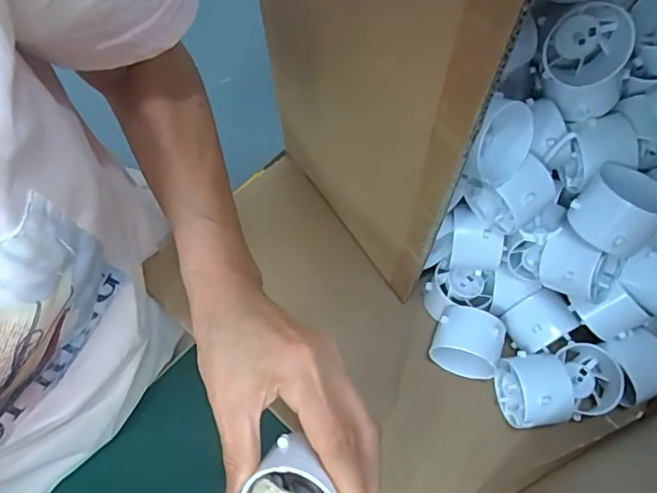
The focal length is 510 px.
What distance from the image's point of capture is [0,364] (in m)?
0.230

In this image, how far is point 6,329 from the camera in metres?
0.222

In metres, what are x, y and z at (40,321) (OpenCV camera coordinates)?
(-0.133, 0.035, 0.235)

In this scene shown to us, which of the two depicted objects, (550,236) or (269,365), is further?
(550,236)

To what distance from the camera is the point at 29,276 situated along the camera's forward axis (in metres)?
0.213

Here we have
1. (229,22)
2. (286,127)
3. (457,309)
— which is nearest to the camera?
(457,309)

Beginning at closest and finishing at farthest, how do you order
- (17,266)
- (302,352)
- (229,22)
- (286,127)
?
(17,266) → (302,352) → (286,127) → (229,22)

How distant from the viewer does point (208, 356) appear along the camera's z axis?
10.22 inches

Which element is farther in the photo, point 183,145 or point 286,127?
point 286,127

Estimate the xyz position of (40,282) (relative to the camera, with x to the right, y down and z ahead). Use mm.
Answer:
(-125, 16, 220)

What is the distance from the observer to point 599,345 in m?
0.381

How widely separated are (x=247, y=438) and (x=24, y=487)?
9.33 inches

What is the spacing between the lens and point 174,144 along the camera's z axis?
30.4 centimetres

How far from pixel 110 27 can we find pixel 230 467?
0.703 ft

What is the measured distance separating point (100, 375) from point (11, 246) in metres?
0.181

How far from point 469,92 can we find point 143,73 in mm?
202

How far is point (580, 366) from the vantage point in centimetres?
39.3

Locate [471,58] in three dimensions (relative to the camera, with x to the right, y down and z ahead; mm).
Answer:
(53, -70, 193)

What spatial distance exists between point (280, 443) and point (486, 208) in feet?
0.683

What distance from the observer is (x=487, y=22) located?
6.89 inches

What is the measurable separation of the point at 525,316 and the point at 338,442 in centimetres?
22.1

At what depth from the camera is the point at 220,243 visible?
0.290m
